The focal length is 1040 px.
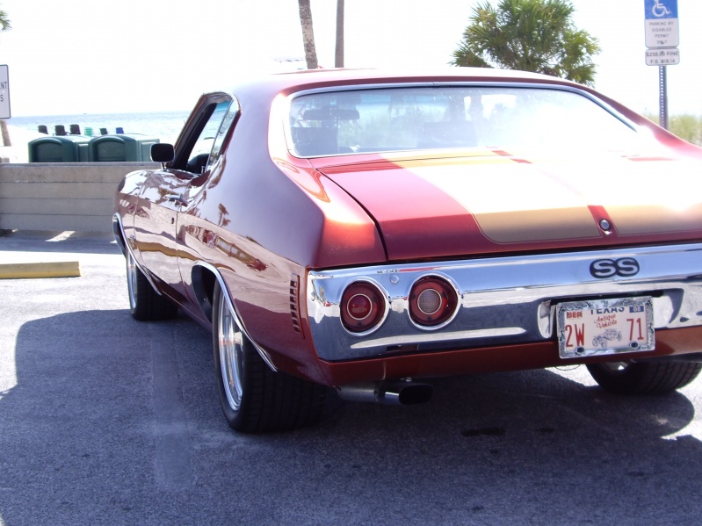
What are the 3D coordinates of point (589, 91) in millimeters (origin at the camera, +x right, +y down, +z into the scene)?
(1088, -782, 4701)

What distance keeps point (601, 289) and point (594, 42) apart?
82.4 ft

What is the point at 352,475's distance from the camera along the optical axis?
378 centimetres

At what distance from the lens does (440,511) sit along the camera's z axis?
134 inches

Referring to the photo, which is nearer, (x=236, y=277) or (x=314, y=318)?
(x=314, y=318)

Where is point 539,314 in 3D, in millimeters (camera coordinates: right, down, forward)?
(595, 163, 3299)

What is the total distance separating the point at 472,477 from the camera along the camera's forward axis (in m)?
3.73

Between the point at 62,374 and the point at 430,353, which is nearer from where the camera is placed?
the point at 430,353

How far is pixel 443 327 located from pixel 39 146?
12.8 metres

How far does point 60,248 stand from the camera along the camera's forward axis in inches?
471

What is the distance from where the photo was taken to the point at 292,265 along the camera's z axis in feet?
10.8

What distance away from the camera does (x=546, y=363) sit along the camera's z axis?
3.39 meters

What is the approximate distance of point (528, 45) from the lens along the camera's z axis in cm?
2674

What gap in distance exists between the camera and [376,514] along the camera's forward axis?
3.41 metres

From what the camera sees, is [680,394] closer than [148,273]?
Yes

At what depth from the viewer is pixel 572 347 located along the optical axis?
3.35 m

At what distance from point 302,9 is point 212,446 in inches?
1057

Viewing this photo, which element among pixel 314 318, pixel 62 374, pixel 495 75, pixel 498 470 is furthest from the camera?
pixel 62 374

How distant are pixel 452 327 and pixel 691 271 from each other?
83 centimetres

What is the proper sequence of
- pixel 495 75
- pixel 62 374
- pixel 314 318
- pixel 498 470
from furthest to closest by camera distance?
pixel 62 374 → pixel 495 75 → pixel 498 470 → pixel 314 318

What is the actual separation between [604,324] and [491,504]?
698mm

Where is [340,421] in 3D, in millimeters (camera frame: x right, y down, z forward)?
(-45, 670, 4462)

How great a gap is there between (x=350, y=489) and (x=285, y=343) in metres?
0.58
